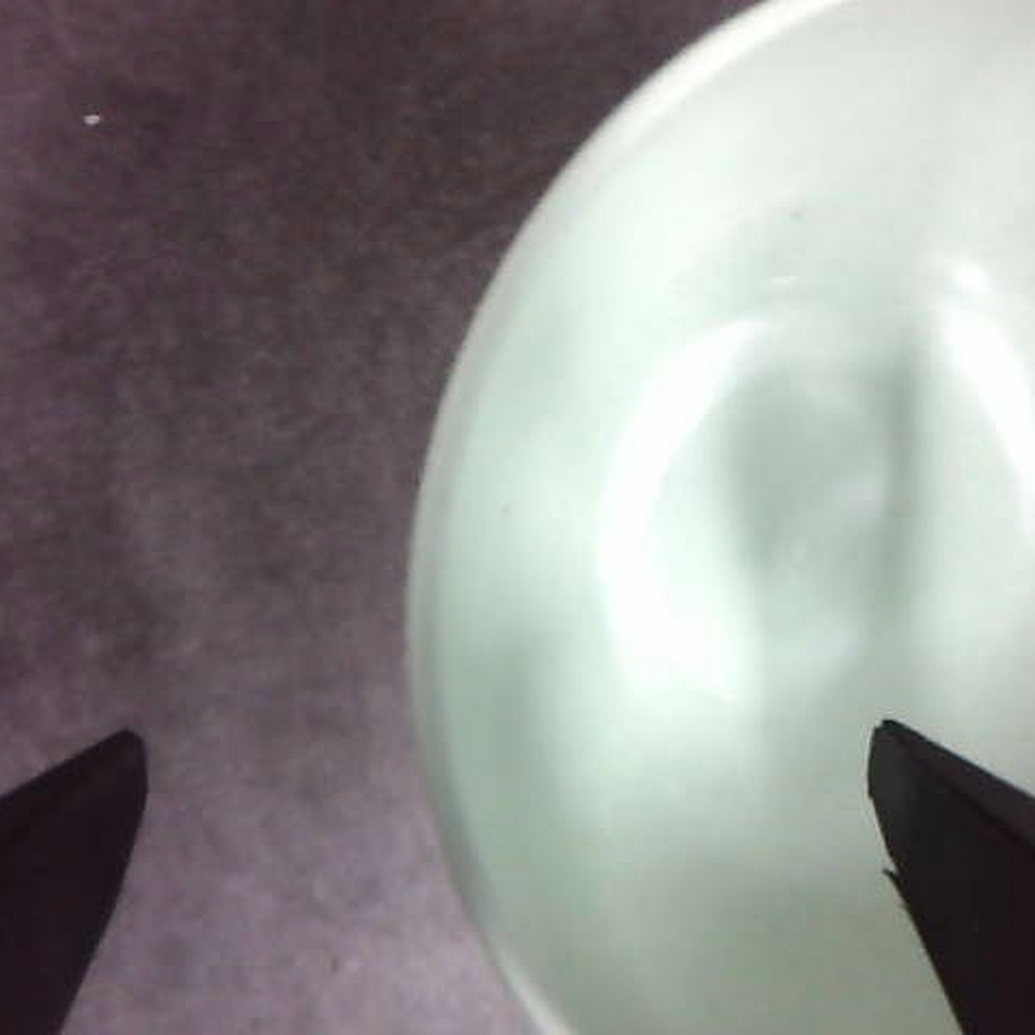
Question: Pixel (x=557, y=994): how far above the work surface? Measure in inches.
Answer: ~2.0 in

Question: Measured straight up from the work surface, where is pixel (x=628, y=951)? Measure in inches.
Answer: ~1.5 in

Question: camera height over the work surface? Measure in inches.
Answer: ~5.9 in

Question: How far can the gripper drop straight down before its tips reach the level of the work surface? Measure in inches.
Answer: ~1.2 in

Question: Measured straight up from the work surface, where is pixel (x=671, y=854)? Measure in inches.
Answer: ~0.9 in

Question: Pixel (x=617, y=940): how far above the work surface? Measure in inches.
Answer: ~1.5 in

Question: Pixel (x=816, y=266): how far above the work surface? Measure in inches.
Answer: ~0.6 in

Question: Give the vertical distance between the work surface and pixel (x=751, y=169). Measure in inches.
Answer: ~1.4 in

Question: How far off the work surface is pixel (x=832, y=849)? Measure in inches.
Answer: ~0.6 in

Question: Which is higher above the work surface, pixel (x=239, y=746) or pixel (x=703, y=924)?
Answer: pixel (x=703, y=924)

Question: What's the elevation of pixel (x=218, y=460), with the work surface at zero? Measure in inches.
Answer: ~0.0 in

